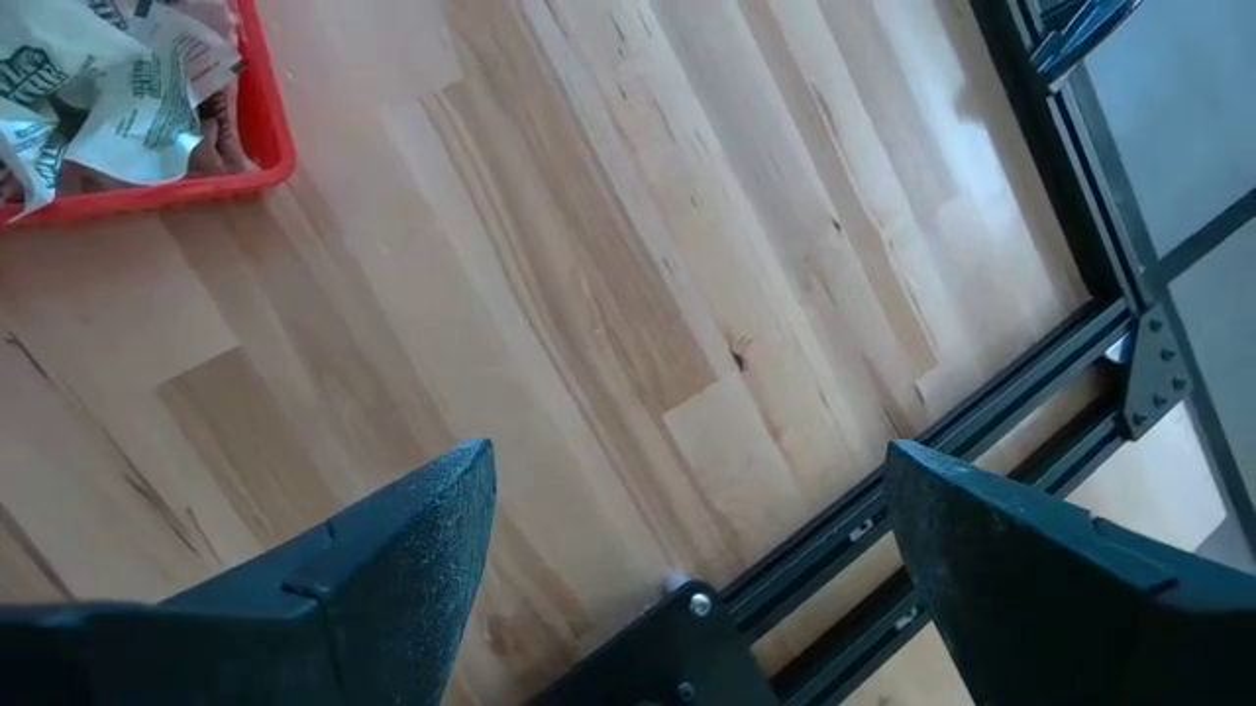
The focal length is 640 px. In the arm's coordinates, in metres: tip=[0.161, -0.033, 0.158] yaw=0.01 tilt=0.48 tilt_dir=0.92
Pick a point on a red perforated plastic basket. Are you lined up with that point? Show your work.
Red perforated plastic basket: pixel (263, 124)
Spot straight below the gripper: (539, 403)
Offset right in the image: about -0.102 m
Offset up in the image: about 0.102 m
Image right, in the arm's axes = (cos(yaw), sin(yaw)) = (cos(0.01), sin(0.01)) = (1.000, 0.010)
Image up, in the arm's axes = (-sin(yaw), cos(yaw)) = (-0.010, 1.000)
Move = offset right * image right + offset up * image up = -0.102 * (1.000, 0.010) + 0.102 * (-0.010, 1.000) = (-0.103, 0.101) m
Goal = tip + move = (0.161, -0.033) + (-0.103, 0.101) = (0.058, 0.068) m
Distance to move = sqrt((-0.103)^2 + 0.101^2) = 0.144 m
Lined up (within 0.02 m)? 0.144 >= 0.02, so no
